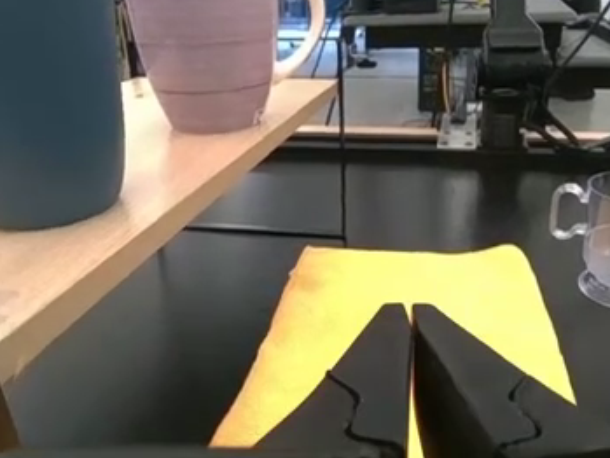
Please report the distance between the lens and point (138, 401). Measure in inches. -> 13.5
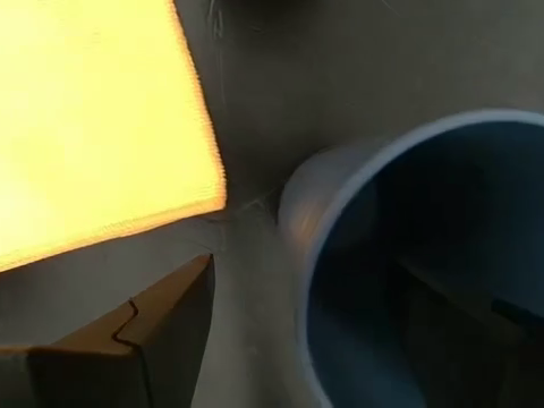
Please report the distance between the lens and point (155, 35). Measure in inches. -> 6.7
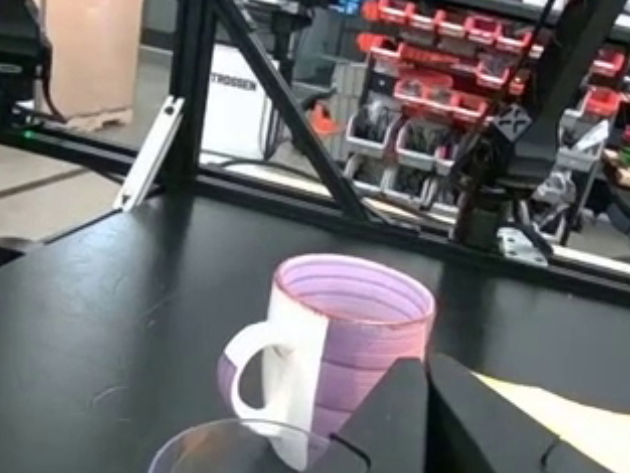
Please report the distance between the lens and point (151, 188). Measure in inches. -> 29.9
